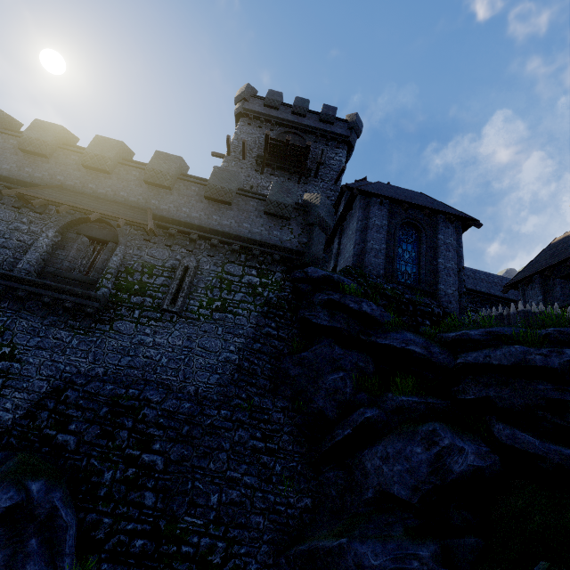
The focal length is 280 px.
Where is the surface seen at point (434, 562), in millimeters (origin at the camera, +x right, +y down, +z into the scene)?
(3476, 6464, 6641)

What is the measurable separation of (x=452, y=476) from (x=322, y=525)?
431 centimetres

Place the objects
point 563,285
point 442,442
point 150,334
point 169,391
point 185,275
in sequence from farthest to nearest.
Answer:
point 563,285
point 185,275
point 150,334
point 169,391
point 442,442

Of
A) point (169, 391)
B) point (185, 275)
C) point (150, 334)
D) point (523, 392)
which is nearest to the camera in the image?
point (523, 392)

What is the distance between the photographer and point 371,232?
14734 mm

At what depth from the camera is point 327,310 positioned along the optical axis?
1160 cm

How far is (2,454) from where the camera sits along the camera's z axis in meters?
9.03

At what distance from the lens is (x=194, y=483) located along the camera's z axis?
9.45 meters

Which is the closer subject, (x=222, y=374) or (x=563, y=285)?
(x=222, y=374)

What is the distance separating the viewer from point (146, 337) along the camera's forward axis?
11.6 m

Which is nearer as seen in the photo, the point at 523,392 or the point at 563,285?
the point at 523,392

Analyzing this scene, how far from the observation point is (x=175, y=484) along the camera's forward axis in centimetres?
936

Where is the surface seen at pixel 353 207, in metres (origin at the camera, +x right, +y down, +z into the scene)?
(4.06, -4.59, 16.97)

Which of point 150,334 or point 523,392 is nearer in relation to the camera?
point 523,392

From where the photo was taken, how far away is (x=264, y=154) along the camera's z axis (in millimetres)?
22219

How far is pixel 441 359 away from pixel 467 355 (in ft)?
2.76

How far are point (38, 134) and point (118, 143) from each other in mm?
3572

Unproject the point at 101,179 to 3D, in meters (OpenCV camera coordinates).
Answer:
(-8.82, -5.08, 13.73)

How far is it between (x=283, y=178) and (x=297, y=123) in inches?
240

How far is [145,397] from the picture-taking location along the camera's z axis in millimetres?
10422

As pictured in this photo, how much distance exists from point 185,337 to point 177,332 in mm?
408

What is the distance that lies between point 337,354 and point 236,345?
4.15 m

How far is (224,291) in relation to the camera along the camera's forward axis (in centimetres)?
1277
